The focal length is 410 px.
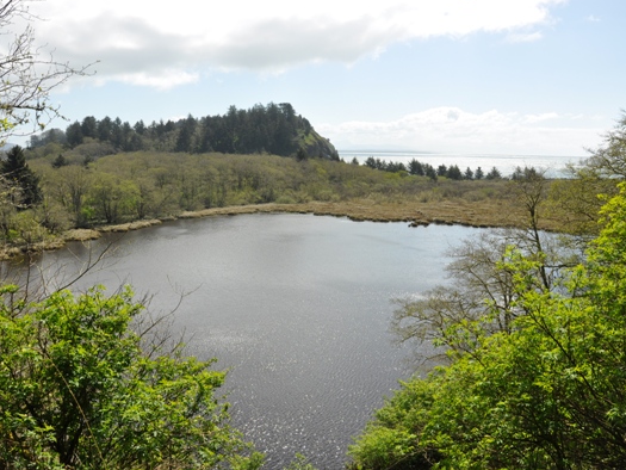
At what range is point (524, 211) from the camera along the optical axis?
1977 cm

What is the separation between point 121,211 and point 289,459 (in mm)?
50624

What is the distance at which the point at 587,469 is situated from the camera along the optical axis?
5.68 meters

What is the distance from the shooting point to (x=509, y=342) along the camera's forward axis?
5.94m

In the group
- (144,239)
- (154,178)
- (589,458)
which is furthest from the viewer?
(154,178)

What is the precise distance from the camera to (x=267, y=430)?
536 inches

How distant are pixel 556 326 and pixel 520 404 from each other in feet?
3.69

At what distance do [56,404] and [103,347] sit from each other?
35.0 inches

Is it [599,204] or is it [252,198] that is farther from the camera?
[252,198]

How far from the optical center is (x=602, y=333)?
17.2 ft

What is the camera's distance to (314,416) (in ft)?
47.0

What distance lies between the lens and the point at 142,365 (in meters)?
6.51

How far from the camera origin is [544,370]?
18.0 ft

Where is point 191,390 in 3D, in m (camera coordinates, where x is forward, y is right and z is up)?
(6.37, -1.89, -2.41)

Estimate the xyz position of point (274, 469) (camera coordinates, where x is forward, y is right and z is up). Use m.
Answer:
(12.04, -1.12, -6.82)

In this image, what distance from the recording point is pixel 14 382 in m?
4.73

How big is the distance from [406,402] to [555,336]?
737cm

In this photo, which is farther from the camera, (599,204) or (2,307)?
(599,204)

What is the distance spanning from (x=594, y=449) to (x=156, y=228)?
51530 mm

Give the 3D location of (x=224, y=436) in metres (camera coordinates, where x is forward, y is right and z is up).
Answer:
(6.50, -1.40, -3.17)

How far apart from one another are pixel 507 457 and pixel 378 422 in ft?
22.7

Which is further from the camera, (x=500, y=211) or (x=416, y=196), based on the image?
(x=416, y=196)

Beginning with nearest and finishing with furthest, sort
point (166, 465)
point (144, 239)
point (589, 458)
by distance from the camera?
point (589, 458) < point (166, 465) < point (144, 239)
